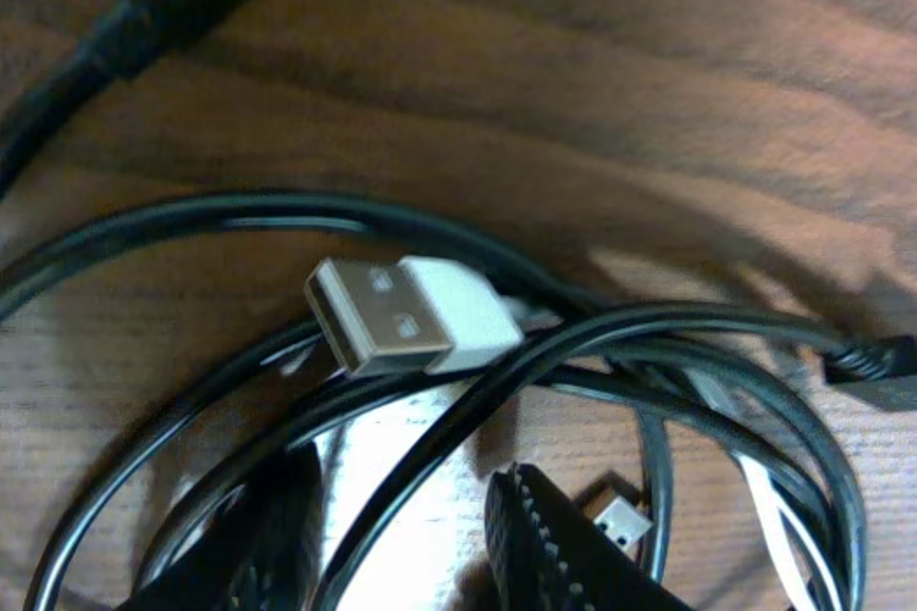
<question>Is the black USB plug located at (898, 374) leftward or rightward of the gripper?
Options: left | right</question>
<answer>right</answer>
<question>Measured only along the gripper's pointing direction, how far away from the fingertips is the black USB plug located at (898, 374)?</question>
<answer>11 millimetres</answer>
